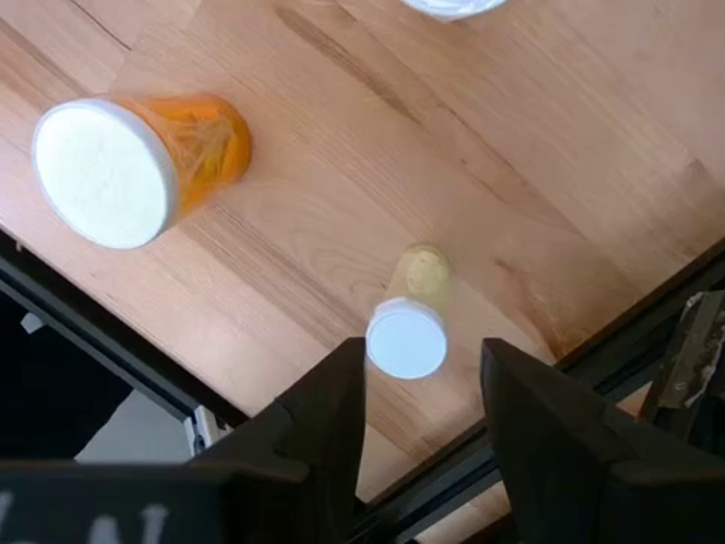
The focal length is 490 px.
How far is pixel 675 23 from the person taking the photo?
155mm

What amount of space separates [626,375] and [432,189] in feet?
0.35

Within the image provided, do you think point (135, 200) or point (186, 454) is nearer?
point (135, 200)

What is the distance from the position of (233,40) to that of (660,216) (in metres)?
0.18

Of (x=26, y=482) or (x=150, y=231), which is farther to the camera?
(x=150, y=231)

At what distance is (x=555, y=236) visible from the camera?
19.2 centimetres

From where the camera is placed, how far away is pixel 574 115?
173mm

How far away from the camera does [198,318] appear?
243 mm

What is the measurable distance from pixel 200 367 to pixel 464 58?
19.4cm

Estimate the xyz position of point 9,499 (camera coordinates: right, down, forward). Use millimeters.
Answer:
(-25, 16, 35)

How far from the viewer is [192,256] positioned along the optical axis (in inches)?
9.02

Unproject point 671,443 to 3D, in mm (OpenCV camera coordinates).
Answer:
(39, 22, 60)

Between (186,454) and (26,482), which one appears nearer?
(26,482)

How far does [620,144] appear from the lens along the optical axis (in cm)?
17.4

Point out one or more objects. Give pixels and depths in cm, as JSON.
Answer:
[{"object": "small yellowish bottle", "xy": [408, 327], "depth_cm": 15.0}]

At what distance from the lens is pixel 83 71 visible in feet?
0.67

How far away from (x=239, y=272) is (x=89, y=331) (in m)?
0.09

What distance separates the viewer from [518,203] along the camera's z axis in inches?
7.46
